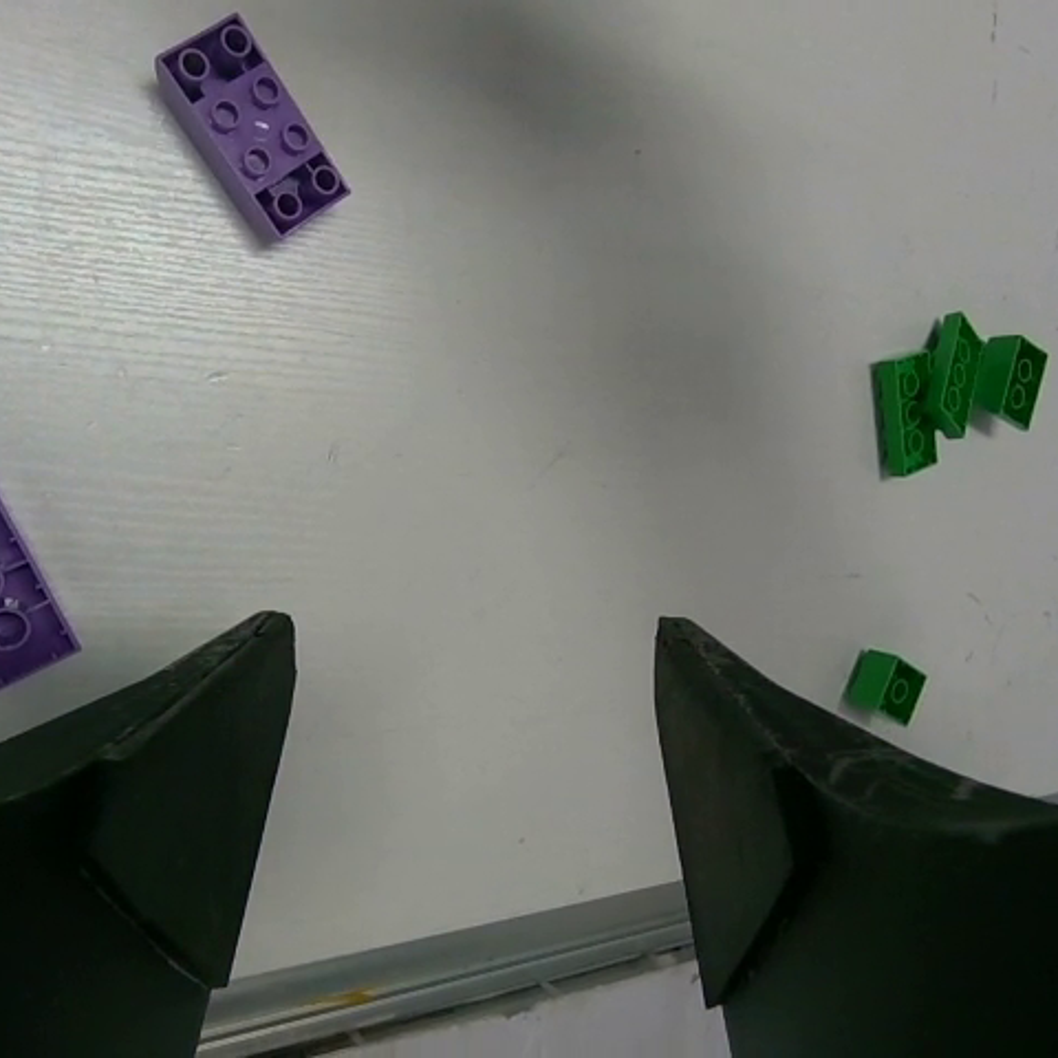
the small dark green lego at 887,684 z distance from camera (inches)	18.3
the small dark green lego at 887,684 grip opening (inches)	1.5
